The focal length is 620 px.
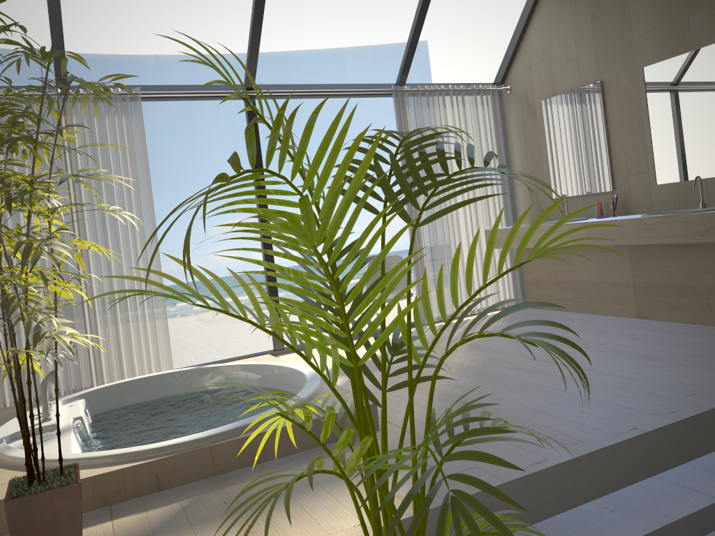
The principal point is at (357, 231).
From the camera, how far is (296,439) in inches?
104

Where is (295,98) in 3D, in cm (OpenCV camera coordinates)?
(-51, -110, 509)

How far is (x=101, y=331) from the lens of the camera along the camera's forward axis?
428 cm

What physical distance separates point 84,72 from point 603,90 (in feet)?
40.4

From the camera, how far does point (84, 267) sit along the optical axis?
2.31 metres

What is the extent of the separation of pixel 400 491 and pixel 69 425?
71.3 inches

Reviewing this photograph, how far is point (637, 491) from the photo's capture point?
7.54 ft

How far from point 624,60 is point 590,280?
173 centimetres

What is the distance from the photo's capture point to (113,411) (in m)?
3.64

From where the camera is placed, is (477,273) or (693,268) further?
(477,273)

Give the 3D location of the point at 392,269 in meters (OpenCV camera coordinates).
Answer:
(0.06, 0.06, 1.00)

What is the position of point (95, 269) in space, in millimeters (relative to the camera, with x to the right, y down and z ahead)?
(-1811, 268, 4269)

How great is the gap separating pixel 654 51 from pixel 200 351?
12.5m

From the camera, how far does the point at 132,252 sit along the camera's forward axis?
438 cm

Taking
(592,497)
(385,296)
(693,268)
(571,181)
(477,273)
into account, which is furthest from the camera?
(477,273)

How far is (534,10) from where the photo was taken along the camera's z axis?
5.44 meters

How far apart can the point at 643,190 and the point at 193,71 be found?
12425mm

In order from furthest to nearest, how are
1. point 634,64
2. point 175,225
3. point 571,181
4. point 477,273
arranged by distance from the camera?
1. point 175,225
2. point 477,273
3. point 571,181
4. point 634,64

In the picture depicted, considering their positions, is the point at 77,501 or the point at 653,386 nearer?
the point at 77,501

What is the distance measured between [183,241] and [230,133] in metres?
2.85

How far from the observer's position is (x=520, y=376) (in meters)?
3.43

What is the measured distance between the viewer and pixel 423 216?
213 inches

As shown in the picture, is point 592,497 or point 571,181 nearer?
point 592,497
